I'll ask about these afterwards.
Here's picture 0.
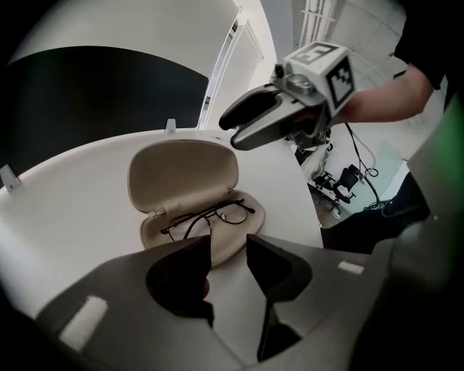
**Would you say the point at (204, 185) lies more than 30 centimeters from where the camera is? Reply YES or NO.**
NO

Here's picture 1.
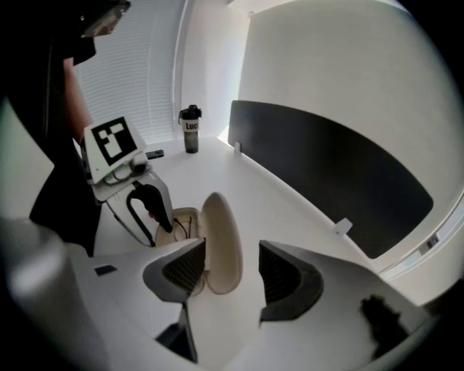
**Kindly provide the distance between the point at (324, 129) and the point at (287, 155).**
14.4 centimeters

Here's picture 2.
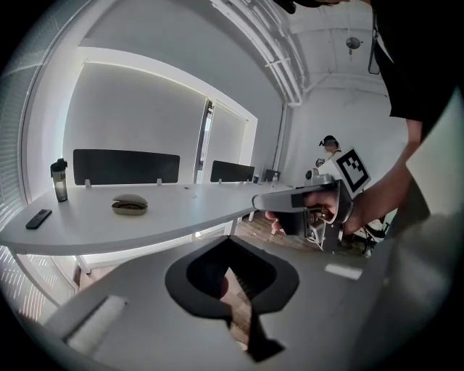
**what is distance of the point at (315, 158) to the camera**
226.8 centimeters

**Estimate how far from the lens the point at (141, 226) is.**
33.0 centimeters

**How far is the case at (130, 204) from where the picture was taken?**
39.0 centimeters

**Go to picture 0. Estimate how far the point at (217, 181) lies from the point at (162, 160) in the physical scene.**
8.8 centimeters

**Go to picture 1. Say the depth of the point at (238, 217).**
26.8 centimeters

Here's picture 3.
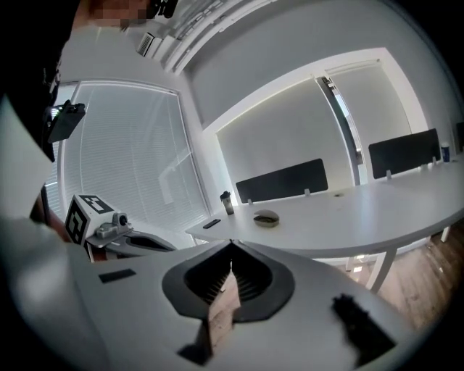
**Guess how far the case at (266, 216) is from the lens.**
58.4 centimeters

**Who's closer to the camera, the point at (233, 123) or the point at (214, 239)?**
The point at (214, 239)

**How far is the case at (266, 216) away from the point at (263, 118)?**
98.2 centimeters

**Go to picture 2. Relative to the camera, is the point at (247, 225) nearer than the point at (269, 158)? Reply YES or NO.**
YES

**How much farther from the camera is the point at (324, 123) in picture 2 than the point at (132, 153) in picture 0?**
181.5 centimeters

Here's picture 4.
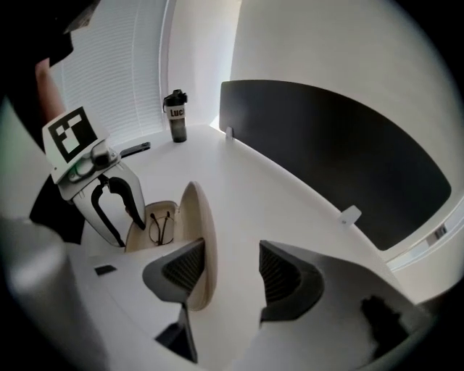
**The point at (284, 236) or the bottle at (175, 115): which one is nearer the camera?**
The point at (284, 236)

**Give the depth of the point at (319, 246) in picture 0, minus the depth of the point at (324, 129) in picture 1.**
-3.9 centimeters

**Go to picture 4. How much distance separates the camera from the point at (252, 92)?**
29.6 centimeters

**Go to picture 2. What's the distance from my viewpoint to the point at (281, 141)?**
243.5 centimeters

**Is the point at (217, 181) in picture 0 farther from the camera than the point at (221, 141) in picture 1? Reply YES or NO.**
NO

